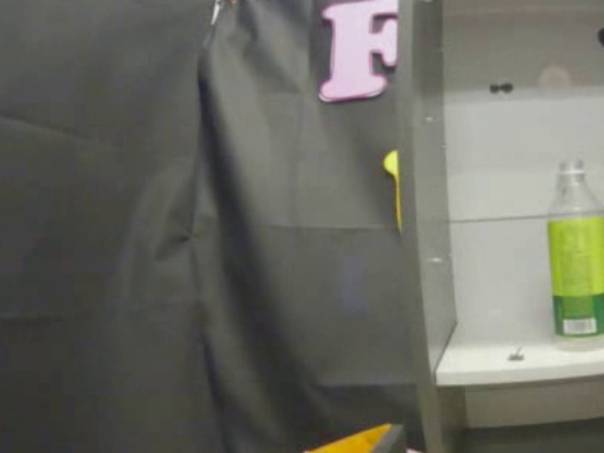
- Is the spot at column 505, row 253 at less than 2 m from the camera? Yes or no?
- Yes.
- Distance from the spot at column 345, row 150 to the spot at column 351, row 119 in m?
- 0.097 m.
- i need the depth for the spot at column 497, row 35
In m, please.
- 0.690 m.
- Tell me the distance from the camera to the spot at column 350, row 421. In m, please.
- 1.085 m.
